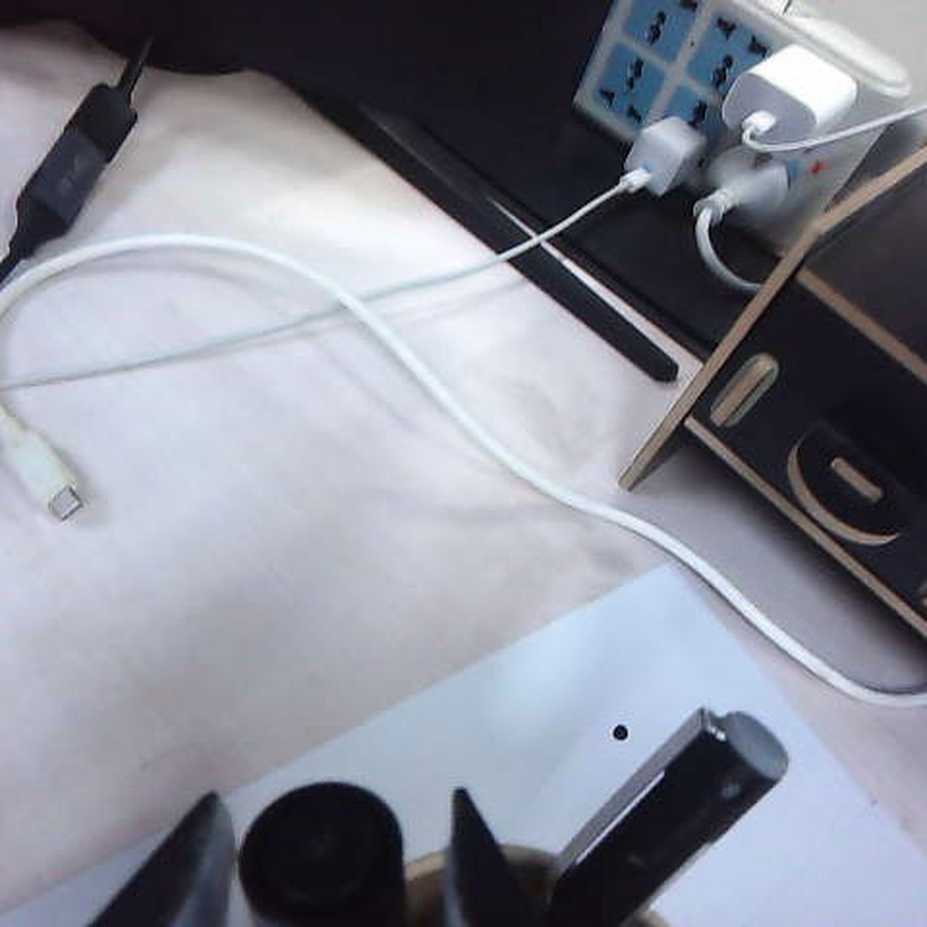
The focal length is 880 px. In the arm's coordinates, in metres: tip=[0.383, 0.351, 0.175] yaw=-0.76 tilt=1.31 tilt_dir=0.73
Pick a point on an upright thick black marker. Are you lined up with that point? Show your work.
Upright thick black marker: at (321, 850)
Spot straight below the gripper: (335, 823)
Offset right in the image: about -0.001 m
Offset up in the image: about -0.003 m
Image right, in the arm's axes = (cos(yaw), sin(yaw)) = (cos(-0.76), sin(-0.76)) = (0.725, -0.689)
Image up, in the arm's axes = (-sin(yaw), cos(yaw)) = (0.689, 0.725)
Move = offset right * image right + offset up * image up = -0.001 * (0.725, -0.689) + (-0.003) * (0.689, 0.725) = (-0.003, -0.001) m
New position = tip + move = (0.383, 0.351) + (-0.003, -0.001) = (0.380, 0.350) m
Length of the move = sqrt((-0.003)^2 + (-0.001)^2) = 0.003 m
Lined up (within 0.02 m)? 0.003 < 0.02, so yes
